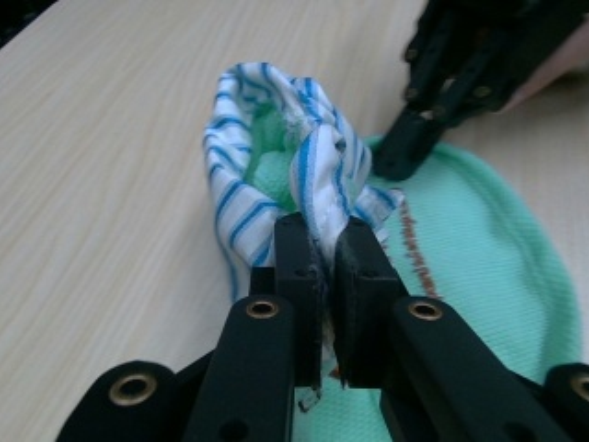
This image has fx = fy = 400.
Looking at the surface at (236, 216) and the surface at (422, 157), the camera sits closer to the surface at (236, 216).
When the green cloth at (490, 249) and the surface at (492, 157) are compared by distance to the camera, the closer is the green cloth at (490, 249).
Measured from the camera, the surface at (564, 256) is 20.7 centimeters away.
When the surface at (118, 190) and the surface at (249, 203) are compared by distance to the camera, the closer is the surface at (249, 203).
